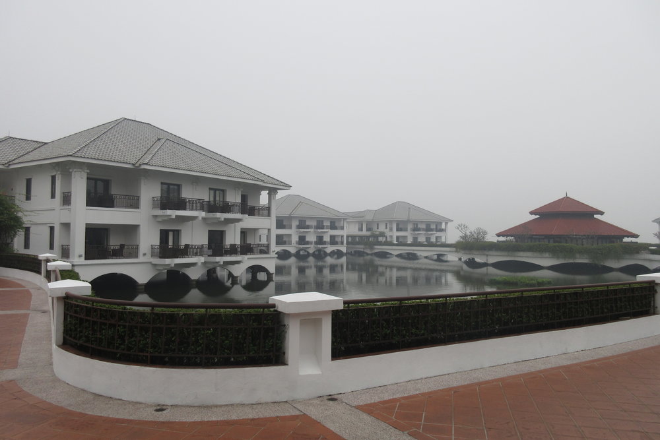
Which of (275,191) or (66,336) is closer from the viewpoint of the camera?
(66,336)

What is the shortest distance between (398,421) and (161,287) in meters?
22.2

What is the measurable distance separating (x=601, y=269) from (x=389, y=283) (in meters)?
24.1

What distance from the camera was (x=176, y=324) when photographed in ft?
16.7

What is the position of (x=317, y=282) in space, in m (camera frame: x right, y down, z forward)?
(-1.01, 4.85, 33.00)

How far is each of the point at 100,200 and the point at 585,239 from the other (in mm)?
45845

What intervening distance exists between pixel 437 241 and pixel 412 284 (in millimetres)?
43740

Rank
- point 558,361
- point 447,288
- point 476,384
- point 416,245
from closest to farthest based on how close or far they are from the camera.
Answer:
point 476,384
point 558,361
point 447,288
point 416,245

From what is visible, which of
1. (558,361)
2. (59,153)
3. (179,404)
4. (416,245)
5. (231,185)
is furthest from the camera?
(416,245)

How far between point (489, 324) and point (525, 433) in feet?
8.88

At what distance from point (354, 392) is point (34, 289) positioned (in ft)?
46.7

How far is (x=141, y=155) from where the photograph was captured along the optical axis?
21.5 m

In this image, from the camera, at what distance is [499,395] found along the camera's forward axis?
5359 mm

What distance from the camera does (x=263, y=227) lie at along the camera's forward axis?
92.0 feet

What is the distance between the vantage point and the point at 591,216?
4859cm

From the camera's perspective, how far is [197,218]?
23.3 meters

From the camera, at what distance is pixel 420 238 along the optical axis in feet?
242

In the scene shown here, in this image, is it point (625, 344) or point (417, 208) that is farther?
point (417, 208)

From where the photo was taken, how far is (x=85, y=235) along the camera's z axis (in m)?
20.0

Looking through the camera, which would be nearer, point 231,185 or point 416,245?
point 231,185

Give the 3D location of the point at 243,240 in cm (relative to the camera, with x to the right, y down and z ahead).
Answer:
(-583, 139, 2858)

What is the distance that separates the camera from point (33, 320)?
9.64 metres

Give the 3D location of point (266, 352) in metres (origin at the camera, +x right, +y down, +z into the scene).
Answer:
(-0.78, 1.63, 5.18)
